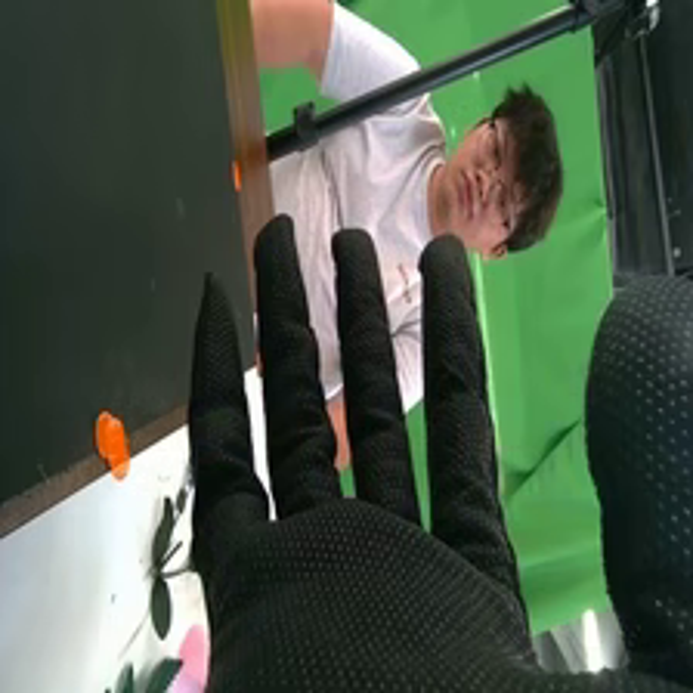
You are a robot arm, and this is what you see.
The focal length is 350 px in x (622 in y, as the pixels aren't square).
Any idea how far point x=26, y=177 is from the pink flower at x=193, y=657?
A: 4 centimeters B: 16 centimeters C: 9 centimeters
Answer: B
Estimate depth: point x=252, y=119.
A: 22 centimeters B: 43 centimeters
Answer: B
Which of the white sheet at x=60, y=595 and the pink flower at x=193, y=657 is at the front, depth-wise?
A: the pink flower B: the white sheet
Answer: B
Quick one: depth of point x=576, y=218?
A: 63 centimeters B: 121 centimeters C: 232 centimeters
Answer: B
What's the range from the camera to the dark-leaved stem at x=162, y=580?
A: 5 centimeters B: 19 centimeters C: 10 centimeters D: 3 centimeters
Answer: B
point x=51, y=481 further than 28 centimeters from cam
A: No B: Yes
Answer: A
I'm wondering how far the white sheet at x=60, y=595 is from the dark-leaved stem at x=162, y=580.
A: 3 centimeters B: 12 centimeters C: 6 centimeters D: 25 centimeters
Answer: C
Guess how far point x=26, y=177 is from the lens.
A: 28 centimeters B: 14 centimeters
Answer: B
